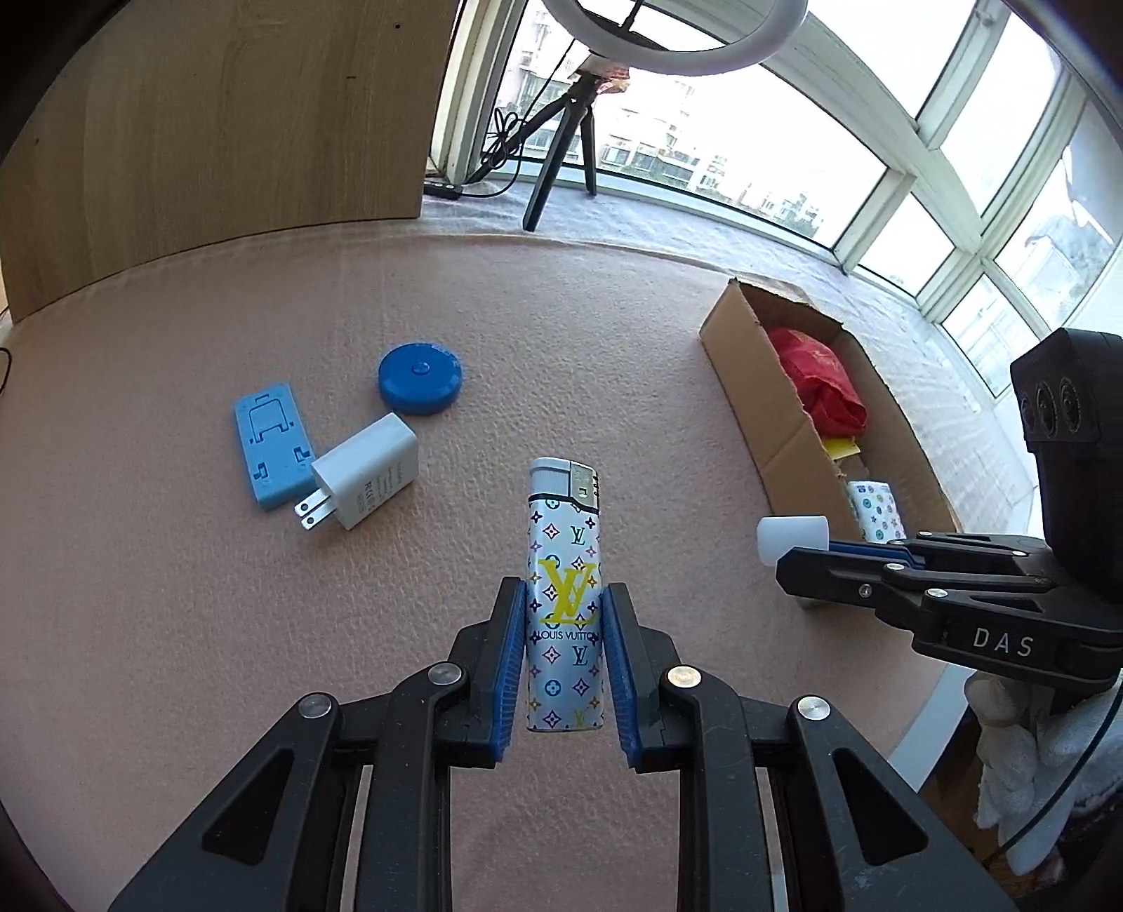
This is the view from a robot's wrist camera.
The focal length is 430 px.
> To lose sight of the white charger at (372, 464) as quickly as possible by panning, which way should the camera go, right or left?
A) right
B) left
A)
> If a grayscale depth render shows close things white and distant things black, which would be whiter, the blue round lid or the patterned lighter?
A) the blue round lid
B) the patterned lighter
B)
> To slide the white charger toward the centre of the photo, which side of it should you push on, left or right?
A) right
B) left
B)
